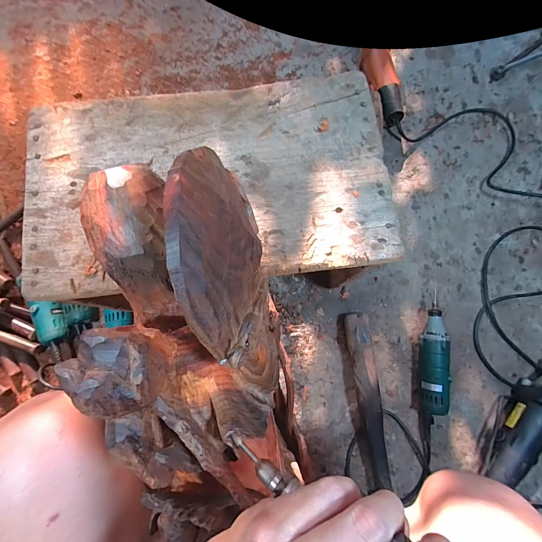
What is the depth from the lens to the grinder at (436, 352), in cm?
55.7
